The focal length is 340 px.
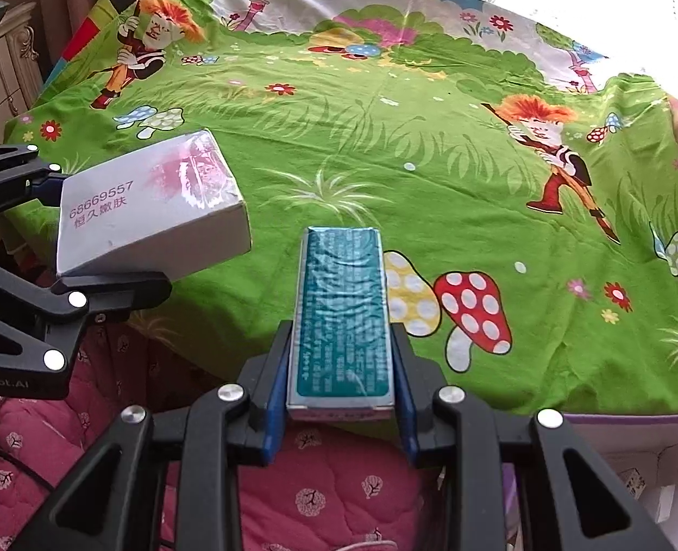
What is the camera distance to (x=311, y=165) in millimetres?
257

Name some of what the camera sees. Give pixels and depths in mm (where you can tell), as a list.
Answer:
- narrow teal box [343, 313]: 105 mm
- pink quilted cushion [316, 502]: 170 mm
- purple-edged cardboard box [664, 476]

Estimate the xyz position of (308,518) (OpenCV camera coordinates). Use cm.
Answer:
(-1.8, 14.7, 16.2)

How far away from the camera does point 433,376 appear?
0.088 m

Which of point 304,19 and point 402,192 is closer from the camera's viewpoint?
point 402,192

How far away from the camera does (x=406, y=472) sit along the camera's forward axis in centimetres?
19.2

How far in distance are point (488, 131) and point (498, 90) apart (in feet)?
0.448

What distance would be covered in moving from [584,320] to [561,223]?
0.098 metres

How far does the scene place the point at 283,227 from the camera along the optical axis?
0.716ft

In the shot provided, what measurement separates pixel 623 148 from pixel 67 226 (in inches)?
19.84

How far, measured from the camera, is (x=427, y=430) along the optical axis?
0.072 meters

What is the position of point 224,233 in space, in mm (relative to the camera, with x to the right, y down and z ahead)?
(-47, -17, 132)

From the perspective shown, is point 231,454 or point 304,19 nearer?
point 231,454

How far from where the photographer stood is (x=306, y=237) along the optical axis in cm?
12.2

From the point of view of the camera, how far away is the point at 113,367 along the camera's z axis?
23.8 cm

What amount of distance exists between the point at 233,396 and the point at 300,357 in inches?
0.98

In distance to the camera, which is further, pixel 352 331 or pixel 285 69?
pixel 285 69

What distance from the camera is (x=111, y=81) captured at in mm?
314
